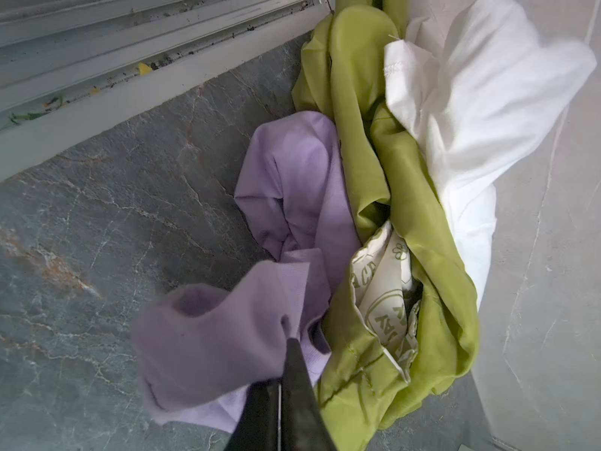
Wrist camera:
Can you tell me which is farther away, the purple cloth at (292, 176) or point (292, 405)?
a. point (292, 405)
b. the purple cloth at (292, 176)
b.

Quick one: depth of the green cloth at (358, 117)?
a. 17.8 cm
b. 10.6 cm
a.

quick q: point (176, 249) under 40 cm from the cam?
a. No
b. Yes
b.

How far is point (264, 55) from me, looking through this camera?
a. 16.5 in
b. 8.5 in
b.

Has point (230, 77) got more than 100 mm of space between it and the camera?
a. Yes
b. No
a.

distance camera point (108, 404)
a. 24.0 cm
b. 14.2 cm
b.

